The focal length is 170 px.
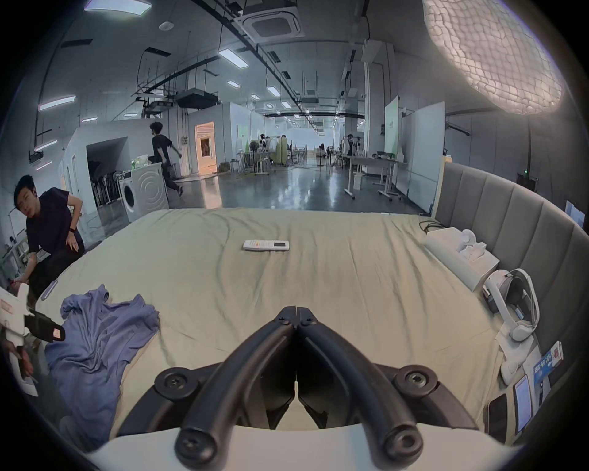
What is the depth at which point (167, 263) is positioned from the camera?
19.45 inches

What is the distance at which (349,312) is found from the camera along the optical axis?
1.147 feet

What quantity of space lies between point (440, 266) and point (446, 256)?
0.143 feet

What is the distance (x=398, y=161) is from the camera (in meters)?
2.718

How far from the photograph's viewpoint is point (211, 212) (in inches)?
36.45

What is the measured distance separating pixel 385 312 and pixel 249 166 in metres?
6.704

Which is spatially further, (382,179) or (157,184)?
(382,179)

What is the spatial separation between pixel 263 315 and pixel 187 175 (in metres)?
8.083

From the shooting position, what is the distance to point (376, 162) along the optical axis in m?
2.703

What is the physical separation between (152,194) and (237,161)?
4574mm

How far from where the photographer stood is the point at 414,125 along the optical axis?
7.788 feet

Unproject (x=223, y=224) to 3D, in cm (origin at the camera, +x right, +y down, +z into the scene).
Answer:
(-33.3, -5.4, 77.8)

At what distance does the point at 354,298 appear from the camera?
1.263 feet

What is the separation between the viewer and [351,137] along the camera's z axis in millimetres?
5522

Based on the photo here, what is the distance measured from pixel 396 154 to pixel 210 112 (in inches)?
271.36

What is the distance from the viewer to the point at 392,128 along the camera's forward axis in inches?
118.46

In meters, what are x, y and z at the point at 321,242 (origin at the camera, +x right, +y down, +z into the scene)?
(0.099, 0.023, 0.626)

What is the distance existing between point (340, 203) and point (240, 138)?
5647 millimetres

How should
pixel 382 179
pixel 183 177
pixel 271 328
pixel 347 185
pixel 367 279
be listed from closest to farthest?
1. pixel 271 328
2. pixel 367 279
3. pixel 347 185
4. pixel 382 179
5. pixel 183 177

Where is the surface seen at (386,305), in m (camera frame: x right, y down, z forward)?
(0.217, 0.165, 0.356)

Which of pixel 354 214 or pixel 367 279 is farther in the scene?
pixel 354 214

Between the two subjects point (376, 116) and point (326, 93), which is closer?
point (376, 116)

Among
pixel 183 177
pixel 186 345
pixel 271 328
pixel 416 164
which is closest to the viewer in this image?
pixel 271 328
